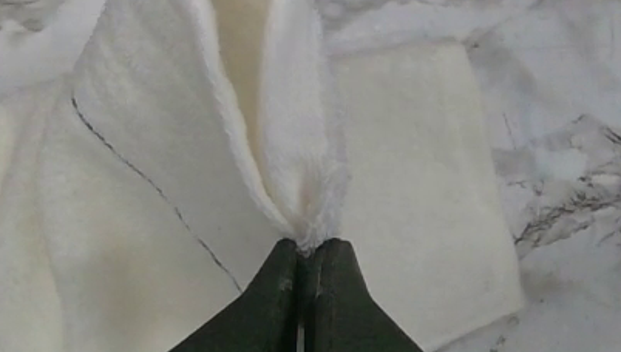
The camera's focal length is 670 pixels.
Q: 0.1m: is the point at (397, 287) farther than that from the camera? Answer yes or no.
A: Yes.
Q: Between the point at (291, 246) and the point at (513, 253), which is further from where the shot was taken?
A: The point at (513, 253).
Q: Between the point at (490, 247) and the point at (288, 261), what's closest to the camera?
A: The point at (288, 261).
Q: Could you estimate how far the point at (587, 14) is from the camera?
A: 0.356m.
